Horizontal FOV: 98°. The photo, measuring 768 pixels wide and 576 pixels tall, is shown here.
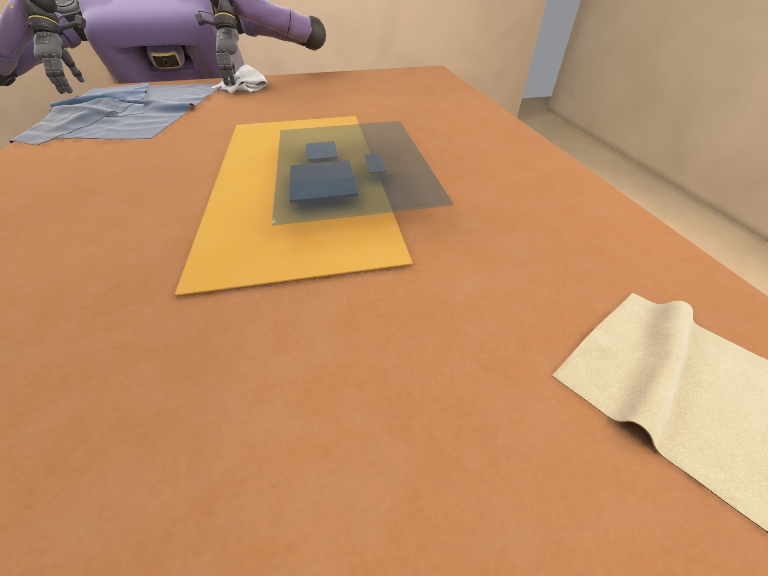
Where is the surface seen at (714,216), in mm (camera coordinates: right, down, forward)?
(1811, -392, 1822)

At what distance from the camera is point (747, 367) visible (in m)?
0.329

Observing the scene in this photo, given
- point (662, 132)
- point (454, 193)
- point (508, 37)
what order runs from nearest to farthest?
point (454, 193)
point (662, 132)
point (508, 37)

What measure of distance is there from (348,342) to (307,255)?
0.157m

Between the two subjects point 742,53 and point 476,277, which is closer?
point 476,277

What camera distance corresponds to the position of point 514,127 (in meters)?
0.803

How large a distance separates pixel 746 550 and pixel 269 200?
25.36 inches

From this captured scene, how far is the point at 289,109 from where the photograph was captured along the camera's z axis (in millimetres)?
920

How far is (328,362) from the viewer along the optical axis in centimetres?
34.0

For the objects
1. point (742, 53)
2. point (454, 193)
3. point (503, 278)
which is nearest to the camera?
point (503, 278)

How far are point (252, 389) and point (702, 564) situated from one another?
14.37 inches

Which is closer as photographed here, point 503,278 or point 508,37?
point 503,278

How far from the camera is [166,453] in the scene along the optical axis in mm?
279

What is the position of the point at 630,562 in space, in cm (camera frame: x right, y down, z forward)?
(16.7, 18.6, 22.5)

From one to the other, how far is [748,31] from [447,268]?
2.396m

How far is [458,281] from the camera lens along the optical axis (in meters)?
0.423

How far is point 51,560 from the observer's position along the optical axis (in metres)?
0.229

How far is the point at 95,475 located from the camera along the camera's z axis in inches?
10.52

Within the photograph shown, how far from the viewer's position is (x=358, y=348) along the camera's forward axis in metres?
0.352

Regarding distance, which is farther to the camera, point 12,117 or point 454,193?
point 12,117

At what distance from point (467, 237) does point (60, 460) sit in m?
0.496

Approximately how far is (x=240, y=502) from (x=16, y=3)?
140.3cm

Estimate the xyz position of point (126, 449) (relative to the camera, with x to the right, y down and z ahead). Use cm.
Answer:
(-21.8, 13.7, 28.1)
